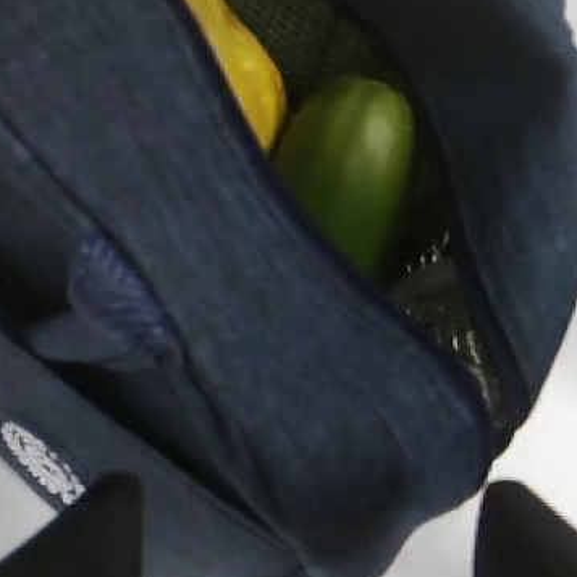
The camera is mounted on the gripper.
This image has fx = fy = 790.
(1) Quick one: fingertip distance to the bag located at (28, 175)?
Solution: 69mm
